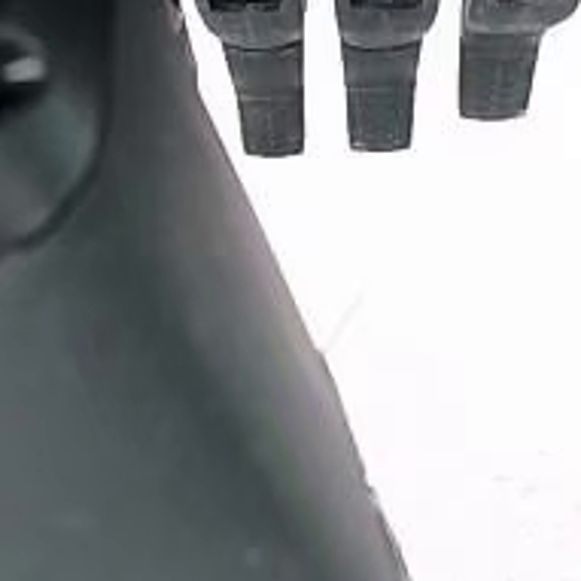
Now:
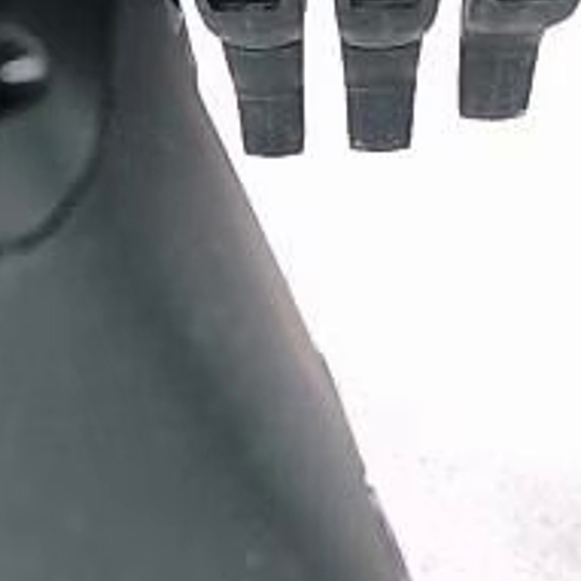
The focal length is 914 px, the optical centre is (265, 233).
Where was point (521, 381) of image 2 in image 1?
out of view
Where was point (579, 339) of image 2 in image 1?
out of view
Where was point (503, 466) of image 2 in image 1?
[580, 487]
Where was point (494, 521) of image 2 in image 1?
[571, 542]
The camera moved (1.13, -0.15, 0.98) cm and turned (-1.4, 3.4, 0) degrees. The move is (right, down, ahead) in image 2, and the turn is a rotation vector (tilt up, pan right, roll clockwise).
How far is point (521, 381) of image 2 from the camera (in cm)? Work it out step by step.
Same point in image 1: out of view, so can't triangulate
Estimated depth ≈ 48.9 cm
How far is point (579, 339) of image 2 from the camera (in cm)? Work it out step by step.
Same point in image 1: out of view, so can't triangulate
Estimated depth ≈ 47.8 cm
